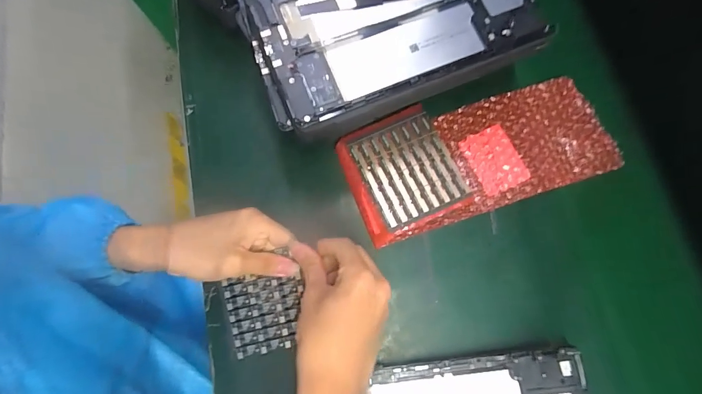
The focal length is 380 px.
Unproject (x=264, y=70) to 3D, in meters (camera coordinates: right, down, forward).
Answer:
(-0.081, -0.119, 0.355)

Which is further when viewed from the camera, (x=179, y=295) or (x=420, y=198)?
(x=179, y=295)

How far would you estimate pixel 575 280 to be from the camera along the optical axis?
15.06 inches

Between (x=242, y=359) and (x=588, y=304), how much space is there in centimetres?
34.5

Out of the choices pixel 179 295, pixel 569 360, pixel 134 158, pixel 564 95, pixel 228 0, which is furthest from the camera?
pixel 134 158

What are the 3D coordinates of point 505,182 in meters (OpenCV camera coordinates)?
(0.168, -0.016, 0.411)

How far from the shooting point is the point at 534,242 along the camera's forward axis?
0.395 m

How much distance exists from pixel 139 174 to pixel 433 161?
40.03 inches

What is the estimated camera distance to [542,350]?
346 millimetres

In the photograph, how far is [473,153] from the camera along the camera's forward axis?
1.385 feet

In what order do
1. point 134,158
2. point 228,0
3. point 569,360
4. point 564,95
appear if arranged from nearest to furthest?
point 569,360 < point 228,0 < point 564,95 < point 134,158

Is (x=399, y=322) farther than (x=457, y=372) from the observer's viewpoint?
Yes

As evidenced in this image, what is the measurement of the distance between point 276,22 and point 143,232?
223 mm

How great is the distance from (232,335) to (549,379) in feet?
0.989

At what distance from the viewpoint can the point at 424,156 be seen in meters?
0.404

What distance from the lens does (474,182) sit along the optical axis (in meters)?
0.415

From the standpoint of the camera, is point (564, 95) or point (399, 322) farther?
point (564, 95)

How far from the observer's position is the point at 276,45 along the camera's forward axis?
0.327 meters

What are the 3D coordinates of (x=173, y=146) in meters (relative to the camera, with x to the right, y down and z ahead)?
(-0.553, -0.158, 1.177)

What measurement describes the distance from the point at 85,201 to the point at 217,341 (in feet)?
0.602

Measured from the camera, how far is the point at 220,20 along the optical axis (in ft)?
1.484

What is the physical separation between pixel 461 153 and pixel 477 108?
58mm

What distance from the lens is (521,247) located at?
0.397m
